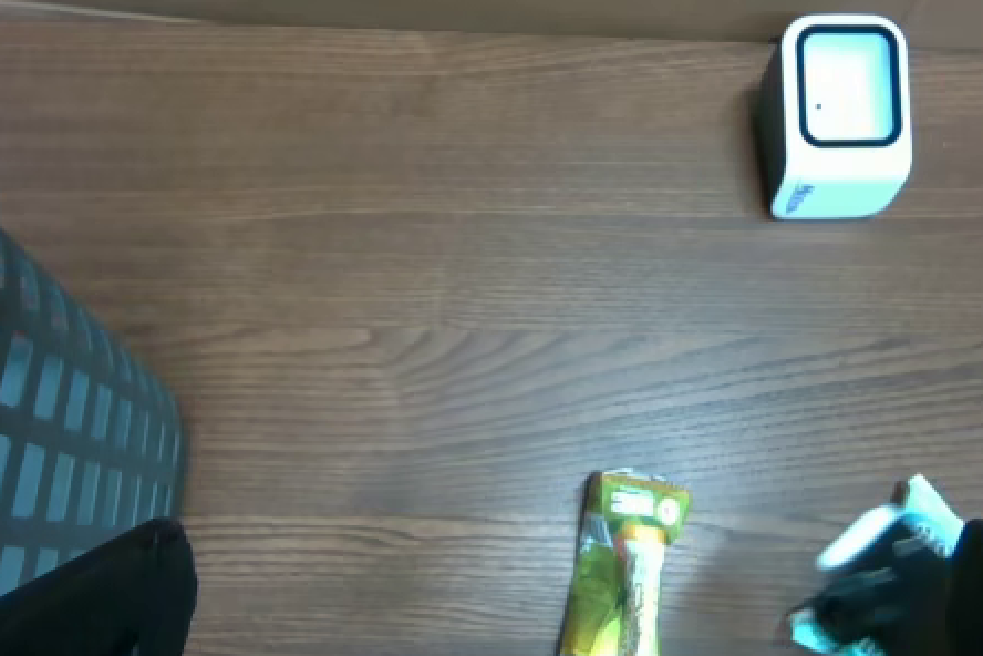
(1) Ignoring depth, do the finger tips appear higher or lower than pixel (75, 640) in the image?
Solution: Higher.
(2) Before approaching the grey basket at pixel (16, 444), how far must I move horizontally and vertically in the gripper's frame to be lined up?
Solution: Left 19.8 centimetres, then down 8.7 centimetres.
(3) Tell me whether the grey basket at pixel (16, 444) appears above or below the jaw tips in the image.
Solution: Above.
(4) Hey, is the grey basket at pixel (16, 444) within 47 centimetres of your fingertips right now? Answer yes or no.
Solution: Yes.
